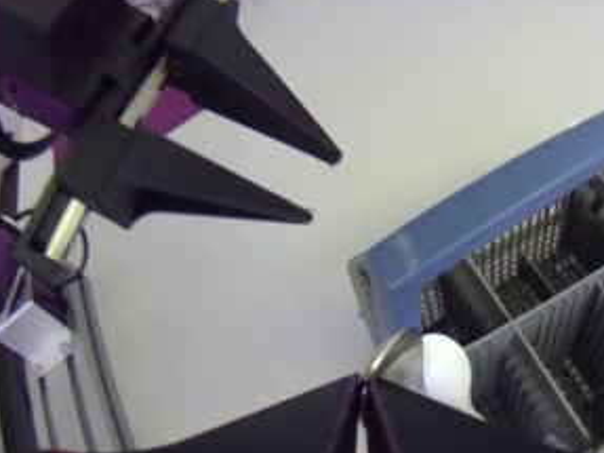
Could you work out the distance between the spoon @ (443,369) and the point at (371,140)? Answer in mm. 337
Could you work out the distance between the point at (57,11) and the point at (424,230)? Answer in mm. 128
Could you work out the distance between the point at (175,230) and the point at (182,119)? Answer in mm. 212
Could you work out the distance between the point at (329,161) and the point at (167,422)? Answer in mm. 275
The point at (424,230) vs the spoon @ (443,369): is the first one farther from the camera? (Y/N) N
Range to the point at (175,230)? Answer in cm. 50.1
